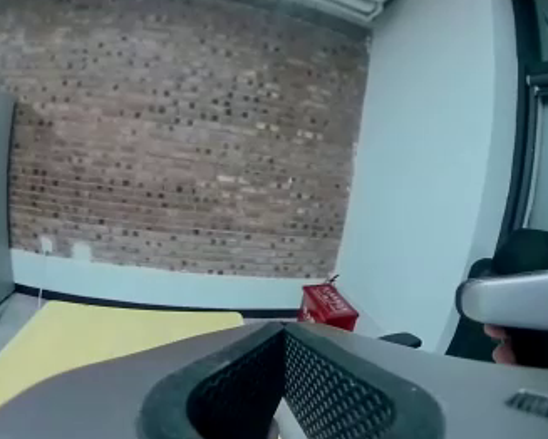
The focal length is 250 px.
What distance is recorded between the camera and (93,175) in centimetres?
146.6

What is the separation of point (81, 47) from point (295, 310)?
2.532m

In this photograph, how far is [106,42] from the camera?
50.17 inches

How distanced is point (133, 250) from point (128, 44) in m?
1.412

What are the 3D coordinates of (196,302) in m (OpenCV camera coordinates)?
(-0.582, 0.634, 1.846)

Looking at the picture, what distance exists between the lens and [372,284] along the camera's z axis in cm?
159.1

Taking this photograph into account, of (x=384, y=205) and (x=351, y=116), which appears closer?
(x=384, y=205)

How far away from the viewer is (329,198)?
192.2 cm

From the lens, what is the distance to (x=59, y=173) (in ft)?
4.585

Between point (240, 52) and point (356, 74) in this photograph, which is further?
point (356, 74)

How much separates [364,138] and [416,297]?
3.922ft

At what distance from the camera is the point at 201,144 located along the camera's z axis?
160.7 cm

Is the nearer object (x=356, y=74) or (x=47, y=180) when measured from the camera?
(x=47, y=180)

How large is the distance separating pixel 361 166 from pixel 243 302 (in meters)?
1.387

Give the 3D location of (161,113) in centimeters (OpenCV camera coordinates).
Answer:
(-74.0, -68.9, 149.2)

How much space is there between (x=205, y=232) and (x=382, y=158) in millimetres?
1323

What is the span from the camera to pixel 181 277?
5.827ft

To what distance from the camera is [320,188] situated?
1886mm

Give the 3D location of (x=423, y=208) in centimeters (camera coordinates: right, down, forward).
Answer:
(79.6, -4.9, 123.2)

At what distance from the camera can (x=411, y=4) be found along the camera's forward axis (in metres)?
1.238

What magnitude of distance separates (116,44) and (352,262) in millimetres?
2277
